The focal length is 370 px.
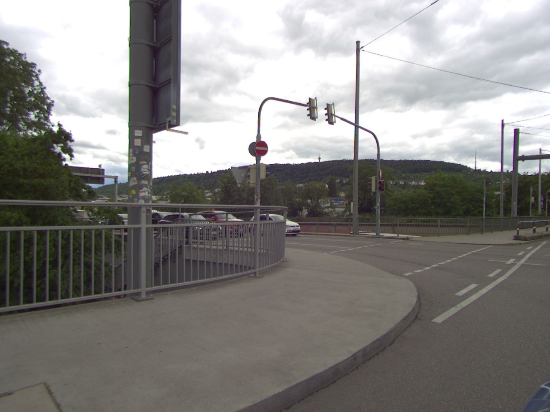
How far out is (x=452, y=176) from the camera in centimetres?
6466

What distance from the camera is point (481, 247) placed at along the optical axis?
52.1 ft

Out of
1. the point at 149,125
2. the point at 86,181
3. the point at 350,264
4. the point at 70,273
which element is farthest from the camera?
the point at 86,181

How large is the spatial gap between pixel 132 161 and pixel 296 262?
4.77 metres

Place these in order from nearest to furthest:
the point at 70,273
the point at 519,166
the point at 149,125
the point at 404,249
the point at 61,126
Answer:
the point at 149,125, the point at 70,273, the point at 61,126, the point at 404,249, the point at 519,166

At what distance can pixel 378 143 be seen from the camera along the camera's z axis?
2155cm

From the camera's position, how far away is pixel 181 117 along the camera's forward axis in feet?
17.2

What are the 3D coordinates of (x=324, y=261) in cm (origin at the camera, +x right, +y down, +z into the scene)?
(123, 135, 921)

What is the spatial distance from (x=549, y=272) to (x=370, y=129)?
1269 centimetres

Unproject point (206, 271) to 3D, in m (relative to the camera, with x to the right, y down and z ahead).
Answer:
(-2.67, 2.45, 14.13)

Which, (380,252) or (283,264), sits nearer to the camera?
(283,264)

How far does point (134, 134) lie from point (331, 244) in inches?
498

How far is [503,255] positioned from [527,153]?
2125 centimetres

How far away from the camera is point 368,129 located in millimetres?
20586

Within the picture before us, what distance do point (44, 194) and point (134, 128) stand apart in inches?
348

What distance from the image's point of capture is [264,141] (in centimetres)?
1428

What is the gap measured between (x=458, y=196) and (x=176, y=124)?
2539 inches

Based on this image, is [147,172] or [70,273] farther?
[70,273]

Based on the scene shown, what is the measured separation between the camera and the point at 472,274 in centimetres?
908

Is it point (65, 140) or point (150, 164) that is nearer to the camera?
point (150, 164)

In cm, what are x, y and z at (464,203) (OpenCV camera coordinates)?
(3117, -35, 6160)

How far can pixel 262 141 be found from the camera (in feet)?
46.7

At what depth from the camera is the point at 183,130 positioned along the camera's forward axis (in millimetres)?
5325
